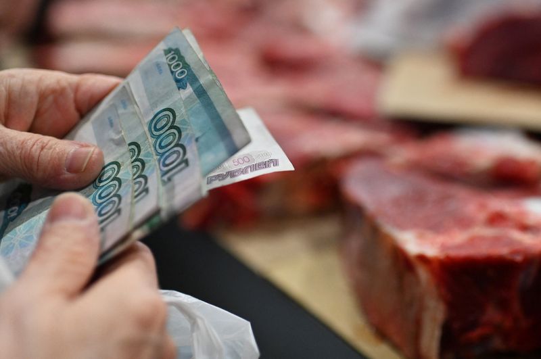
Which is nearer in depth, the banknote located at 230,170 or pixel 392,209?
banknote located at 230,170
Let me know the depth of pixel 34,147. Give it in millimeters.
418
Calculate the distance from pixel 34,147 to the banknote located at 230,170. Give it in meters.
0.102
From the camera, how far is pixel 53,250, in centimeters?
36.0
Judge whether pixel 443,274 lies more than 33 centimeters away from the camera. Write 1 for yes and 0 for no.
1
